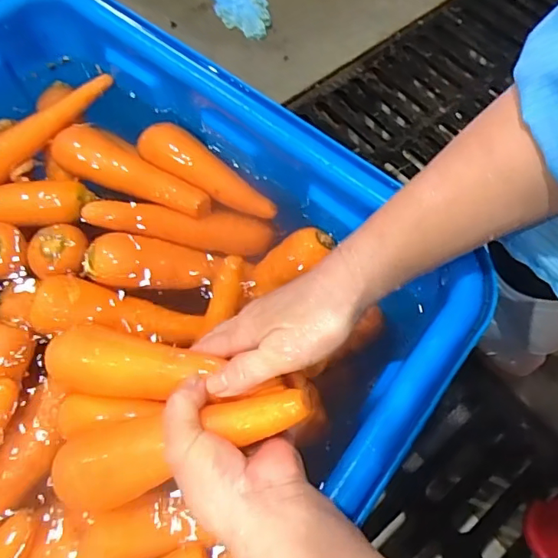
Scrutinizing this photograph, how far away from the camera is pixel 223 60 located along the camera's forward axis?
40.46 inches

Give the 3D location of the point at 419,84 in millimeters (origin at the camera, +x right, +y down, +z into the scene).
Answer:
(285, -394, 1022)

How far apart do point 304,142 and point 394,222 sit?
0.14 metres

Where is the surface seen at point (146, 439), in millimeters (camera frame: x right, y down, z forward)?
(-83, 101, 316)

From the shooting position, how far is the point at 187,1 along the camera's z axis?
42.59 inches

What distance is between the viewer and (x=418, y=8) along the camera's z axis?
109.2 centimetres

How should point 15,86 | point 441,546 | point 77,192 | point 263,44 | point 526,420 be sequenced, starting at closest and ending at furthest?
point 77,192 → point 15,86 → point 441,546 → point 526,420 → point 263,44

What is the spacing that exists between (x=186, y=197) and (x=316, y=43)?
722mm

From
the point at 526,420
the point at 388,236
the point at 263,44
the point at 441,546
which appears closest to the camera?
the point at 388,236

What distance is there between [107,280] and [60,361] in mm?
93

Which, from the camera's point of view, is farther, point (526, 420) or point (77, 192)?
point (526, 420)

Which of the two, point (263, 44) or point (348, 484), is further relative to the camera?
point (263, 44)

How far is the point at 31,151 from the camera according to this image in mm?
500

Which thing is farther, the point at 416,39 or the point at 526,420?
the point at 416,39

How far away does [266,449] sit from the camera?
291 mm

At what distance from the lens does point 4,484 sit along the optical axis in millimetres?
372

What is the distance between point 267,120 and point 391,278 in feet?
0.62

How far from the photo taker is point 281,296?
314 millimetres

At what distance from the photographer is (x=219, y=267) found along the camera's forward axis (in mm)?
448

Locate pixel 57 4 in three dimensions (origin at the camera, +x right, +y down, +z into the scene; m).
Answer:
(-0.215, -0.266, 0.488)

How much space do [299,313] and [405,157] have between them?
0.71m

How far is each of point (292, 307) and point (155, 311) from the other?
0.18 meters

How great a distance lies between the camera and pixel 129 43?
1.544ft
